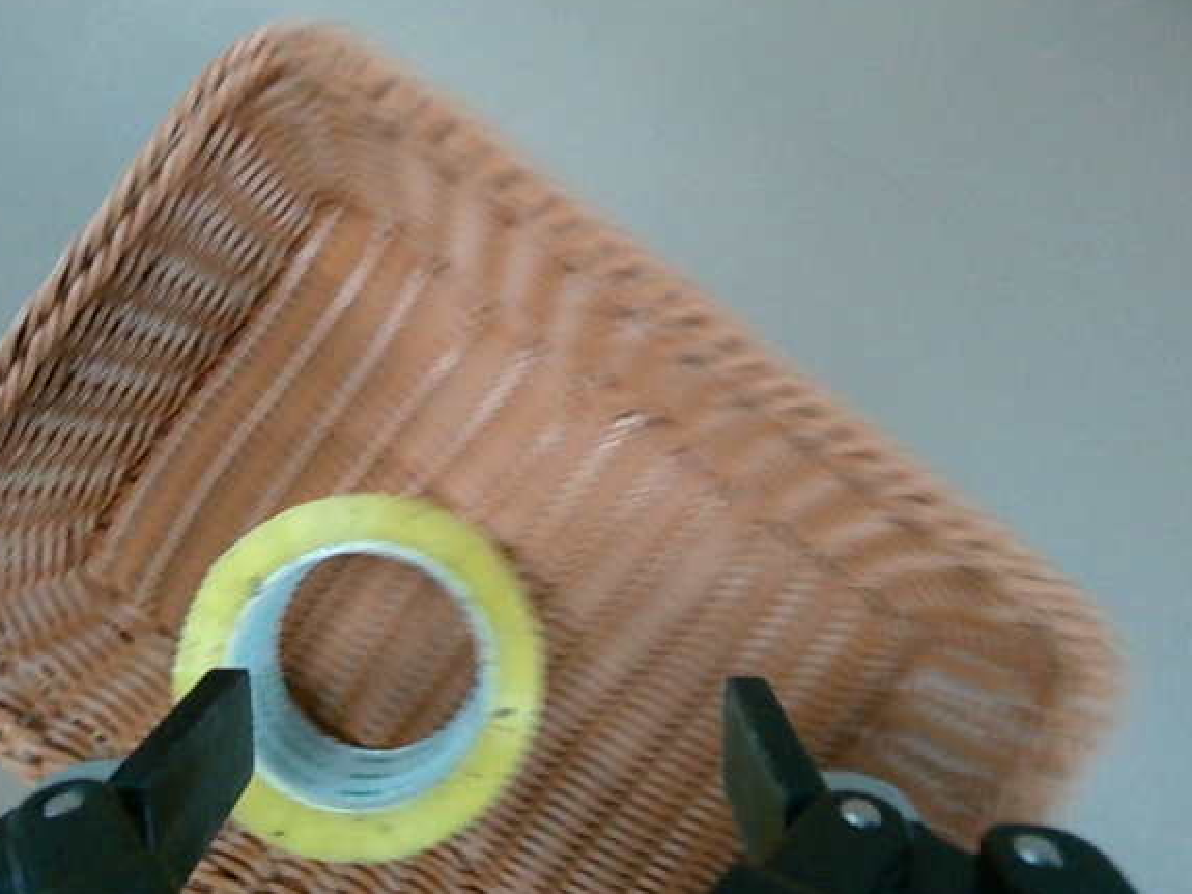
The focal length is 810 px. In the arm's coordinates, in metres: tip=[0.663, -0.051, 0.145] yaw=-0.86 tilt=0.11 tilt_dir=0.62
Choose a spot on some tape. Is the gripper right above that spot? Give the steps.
Tape: at (328, 799)
Going straight down, the gripper lands at: (504, 622)
Offset right in the picture: about -0.056 m
Offset up in the picture: about -0.054 m
Picture right, in the arm's axes = (cos(yaw), sin(yaw)) = (cos(-0.86), sin(-0.86)) = (0.652, -0.758)
Picture up, in the arm's axes = (-sin(yaw), cos(yaw)) = (0.758, 0.652)
Move = offset right * picture right + offset up * picture up = -0.056 * (0.652, -0.758) + (-0.054) * (0.758, 0.652) = (-0.077, 0.007) m
Goal = tip + move = (0.663, -0.051) + (-0.077, 0.007) = (0.586, -0.044) m
Distance to move = sqrt((-0.077)^2 + 0.007^2) = 0.077 m
Lined up (within 0.02 m)? 0.077 >= 0.02, so no
